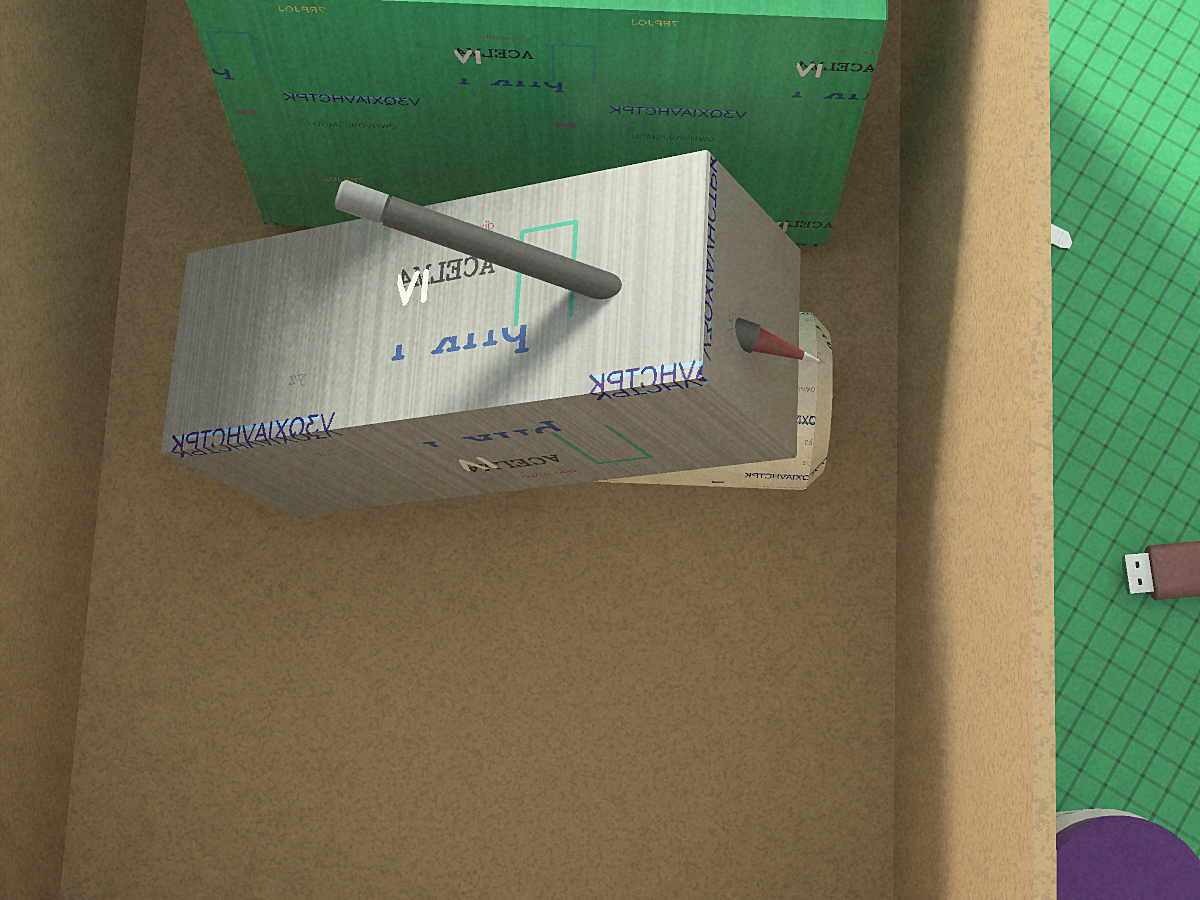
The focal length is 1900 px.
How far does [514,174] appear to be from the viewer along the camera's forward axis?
658 millimetres

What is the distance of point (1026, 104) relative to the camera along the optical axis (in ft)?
1.618

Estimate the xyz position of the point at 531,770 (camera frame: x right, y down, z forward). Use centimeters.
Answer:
(-2.4, 11.3, 66.9)

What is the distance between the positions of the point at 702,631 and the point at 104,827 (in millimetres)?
221

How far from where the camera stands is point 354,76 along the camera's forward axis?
0.602 m

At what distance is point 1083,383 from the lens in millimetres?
701

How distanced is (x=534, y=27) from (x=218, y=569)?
0.235 meters

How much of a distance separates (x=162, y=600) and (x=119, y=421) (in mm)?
68

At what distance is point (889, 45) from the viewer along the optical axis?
0.726 m

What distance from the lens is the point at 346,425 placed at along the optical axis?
0.571 meters

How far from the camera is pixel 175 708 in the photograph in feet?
2.209

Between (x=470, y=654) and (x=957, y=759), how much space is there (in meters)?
0.196

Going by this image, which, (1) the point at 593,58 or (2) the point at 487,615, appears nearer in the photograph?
(1) the point at 593,58

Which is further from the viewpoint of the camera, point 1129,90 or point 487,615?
point 1129,90

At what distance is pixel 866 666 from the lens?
0.677 m

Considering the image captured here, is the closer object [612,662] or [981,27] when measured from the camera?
[981,27]

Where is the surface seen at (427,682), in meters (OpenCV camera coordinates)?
(-0.061, 0.083, 0.675)
